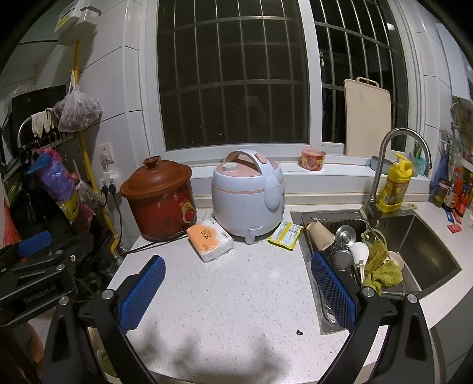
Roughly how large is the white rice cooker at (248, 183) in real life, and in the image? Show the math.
Physical span: about 24.9 cm
Edges: (248, 149), (248, 243)
Span in the image = 243 - 149 = 94 px
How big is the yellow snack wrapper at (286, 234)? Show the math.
Physical span: about 6.7 cm
Edges: (275, 230), (297, 238)
Span in the image = sqrt((297 - 275)^2 + (238 - 230)^2) = 23 px
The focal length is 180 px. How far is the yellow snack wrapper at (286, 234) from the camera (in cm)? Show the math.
Distance = focal length * physical span / span in the image = 180 * 6.7 / 23 = 52.4 cm
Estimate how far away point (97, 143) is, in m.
0.57
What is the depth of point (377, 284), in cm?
33.7
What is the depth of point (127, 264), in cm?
43.3
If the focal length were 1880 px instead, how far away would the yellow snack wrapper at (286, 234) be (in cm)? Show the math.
Distance = focal length * physical span / span in the image = 1880 * 6.7 / 23 = 547.7 cm
